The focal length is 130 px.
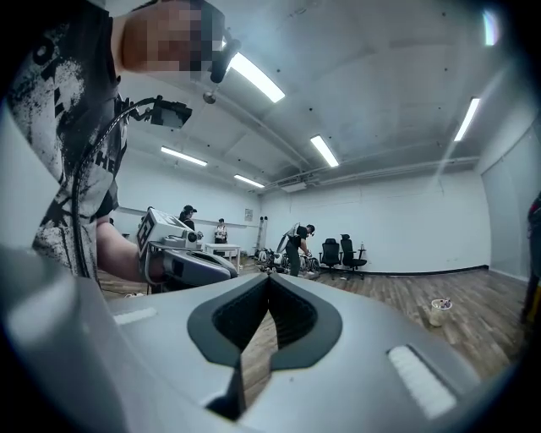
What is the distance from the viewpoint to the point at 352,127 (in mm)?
2559

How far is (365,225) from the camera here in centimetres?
328.0

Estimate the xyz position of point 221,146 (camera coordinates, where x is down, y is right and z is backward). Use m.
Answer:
(-1.932, -1.473, -3.366)

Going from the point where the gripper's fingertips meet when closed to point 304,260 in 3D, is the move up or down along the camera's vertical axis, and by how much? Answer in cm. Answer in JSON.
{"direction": "down", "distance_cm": 161.1}

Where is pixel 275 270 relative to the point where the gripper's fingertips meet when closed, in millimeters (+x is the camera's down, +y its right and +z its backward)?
(1573, 120, -3281)

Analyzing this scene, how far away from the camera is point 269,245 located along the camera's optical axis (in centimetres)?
578.7

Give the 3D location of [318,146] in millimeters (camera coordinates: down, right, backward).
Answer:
(-1324, 933, -2321)

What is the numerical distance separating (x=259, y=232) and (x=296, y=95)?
5555 mm

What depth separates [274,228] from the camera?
5760 mm

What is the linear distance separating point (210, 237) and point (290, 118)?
4.65m

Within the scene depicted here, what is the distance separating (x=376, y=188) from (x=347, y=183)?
3.204 ft

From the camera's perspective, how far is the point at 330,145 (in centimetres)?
331.3

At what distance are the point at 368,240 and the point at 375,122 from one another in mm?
3216

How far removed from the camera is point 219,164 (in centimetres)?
408.4

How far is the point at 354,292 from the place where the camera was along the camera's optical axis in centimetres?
200.5

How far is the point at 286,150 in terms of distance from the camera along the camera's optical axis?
3.50 m

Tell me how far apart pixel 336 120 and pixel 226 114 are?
2.47 meters

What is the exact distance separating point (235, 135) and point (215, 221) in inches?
127.94

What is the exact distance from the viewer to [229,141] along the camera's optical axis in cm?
318.2

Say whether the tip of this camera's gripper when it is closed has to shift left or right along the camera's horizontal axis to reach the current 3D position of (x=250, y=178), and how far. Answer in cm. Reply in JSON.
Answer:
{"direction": "left", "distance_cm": 81.7}

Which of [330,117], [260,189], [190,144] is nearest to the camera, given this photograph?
[330,117]

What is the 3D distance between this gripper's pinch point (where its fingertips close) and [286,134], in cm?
364.6

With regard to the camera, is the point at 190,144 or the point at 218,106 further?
the point at 190,144

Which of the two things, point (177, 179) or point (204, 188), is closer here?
point (177, 179)

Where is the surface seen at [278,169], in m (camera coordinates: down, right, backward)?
(-1.614, 0.247, -4.653)

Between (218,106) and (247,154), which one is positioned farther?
(247,154)

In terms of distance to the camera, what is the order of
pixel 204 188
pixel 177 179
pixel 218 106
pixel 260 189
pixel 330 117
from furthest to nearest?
pixel 260 189, pixel 204 188, pixel 177 179, pixel 330 117, pixel 218 106
